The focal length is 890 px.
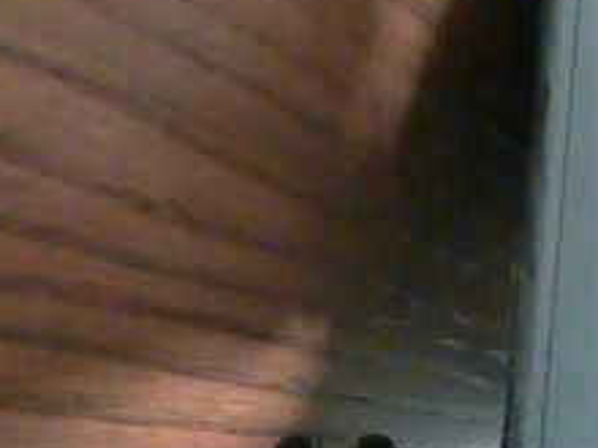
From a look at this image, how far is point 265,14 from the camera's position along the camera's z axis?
8.8 centimetres

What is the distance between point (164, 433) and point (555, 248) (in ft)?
0.18

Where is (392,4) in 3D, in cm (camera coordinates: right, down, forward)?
(1.1, -2.5, 10.0)

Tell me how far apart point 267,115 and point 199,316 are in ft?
0.08

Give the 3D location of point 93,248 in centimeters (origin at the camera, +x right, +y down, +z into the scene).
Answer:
(-2.0, 0.2, 8.7)

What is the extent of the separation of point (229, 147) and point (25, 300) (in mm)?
25

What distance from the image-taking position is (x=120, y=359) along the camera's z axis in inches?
3.83

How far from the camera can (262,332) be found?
0.367 ft

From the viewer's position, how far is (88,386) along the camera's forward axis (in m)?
0.10

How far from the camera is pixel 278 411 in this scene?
4.81 inches

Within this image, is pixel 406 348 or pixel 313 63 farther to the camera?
pixel 406 348

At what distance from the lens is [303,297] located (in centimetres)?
11.4

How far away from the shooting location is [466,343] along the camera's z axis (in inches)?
5.93

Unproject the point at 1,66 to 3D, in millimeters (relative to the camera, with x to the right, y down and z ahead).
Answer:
(-24, -13, 72)

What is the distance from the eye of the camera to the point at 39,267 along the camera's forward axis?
84 millimetres

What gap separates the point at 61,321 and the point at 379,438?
0.112ft

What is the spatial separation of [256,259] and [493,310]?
2.43 inches

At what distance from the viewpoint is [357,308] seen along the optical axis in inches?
4.86
